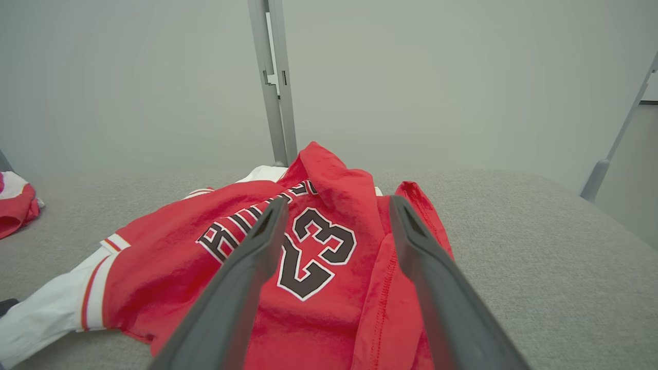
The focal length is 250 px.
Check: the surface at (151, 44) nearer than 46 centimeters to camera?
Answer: no
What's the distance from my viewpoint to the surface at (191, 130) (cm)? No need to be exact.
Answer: 77 centimeters
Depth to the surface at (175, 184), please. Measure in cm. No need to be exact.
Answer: 41 centimeters
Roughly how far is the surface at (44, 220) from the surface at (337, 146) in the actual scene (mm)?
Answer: 619 millimeters
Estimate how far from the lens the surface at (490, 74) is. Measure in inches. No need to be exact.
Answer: 25 inches
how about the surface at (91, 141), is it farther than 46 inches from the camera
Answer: no
